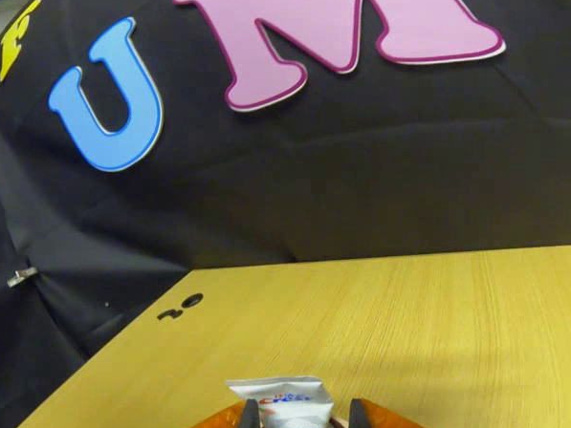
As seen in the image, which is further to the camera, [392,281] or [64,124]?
[64,124]

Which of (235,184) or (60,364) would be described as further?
(60,364)

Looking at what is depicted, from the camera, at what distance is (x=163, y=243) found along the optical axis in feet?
2.224

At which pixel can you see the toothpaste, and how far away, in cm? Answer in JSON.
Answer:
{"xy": [296, 419], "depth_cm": 12.2}

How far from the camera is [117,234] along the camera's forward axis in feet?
2.358

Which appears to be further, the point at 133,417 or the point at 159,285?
the point at 159,285

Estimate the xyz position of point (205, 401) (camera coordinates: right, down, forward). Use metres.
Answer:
(-0.102, 0.251, 0.297)

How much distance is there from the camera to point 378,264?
1.583 feet

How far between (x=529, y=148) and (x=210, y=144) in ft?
1.509

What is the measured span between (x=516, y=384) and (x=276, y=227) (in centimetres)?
45.3

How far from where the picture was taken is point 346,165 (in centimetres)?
42.5

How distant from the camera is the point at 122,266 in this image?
756 millimetres

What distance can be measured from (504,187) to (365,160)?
0.198 meters

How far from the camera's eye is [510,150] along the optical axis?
0.312 m

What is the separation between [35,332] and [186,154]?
0.805 metres

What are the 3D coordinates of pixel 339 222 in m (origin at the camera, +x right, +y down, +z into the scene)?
(0.086, 0.014, 0.490)

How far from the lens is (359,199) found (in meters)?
0.450

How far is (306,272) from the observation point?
0.535 m
